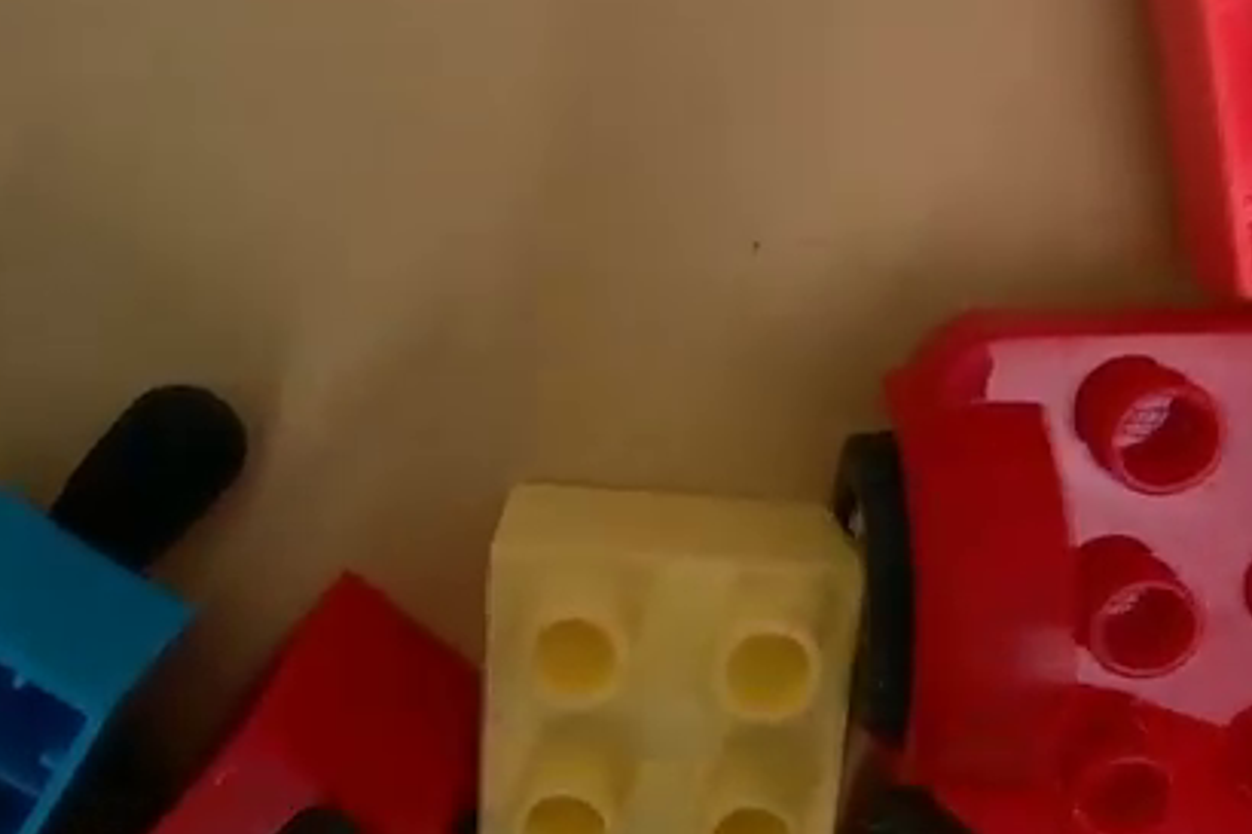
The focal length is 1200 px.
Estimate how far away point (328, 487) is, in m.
0.12
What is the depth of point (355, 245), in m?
0.12
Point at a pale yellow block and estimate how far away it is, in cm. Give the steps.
Position in the image: (670, 640)
Endpoints: (486, 707), (845, 734)
Apparent span = sqrt((845 - 486)**2 + (734 - 707)**2) = 360 px
True span ~ 3.2 cm
Distance = focal length * true span / apparent span = 1200 * 3.2 / 360 = 10.7 cm
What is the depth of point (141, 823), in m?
0.13
